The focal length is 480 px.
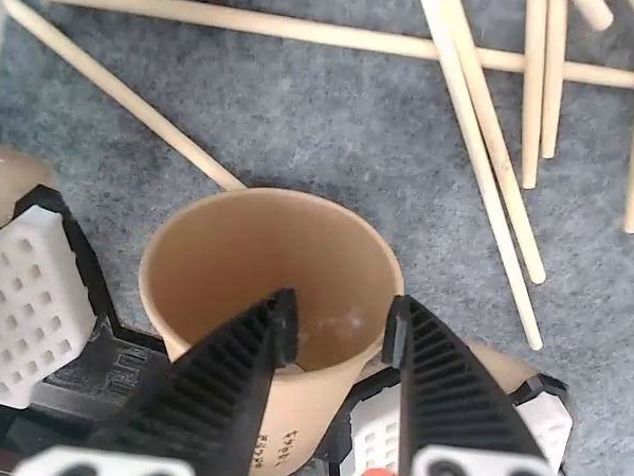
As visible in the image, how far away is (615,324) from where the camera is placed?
0.212m

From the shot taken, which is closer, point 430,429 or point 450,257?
point 430,429

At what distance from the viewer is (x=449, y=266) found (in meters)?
0.193

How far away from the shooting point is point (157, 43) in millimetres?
149

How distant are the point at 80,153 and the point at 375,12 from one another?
108 millimetres

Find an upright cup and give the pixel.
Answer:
[222,256]

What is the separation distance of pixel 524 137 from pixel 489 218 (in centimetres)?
3.2

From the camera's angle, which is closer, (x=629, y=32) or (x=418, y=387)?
(x=418, y=387)

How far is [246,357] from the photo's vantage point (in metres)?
0.106

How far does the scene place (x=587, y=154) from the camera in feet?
0.558

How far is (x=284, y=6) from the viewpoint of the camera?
0.475 feet

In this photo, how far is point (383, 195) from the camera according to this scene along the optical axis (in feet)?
0.580

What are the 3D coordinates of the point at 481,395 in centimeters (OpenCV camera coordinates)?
(3.2, 3.1, 9.4)

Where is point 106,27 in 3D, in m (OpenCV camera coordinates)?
(-0.064, -0.064, 0.145)

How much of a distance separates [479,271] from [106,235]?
0.146 m

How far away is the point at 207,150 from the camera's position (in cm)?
16.6

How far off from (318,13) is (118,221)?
0.102 meters

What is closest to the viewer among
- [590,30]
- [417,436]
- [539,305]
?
[417,436]
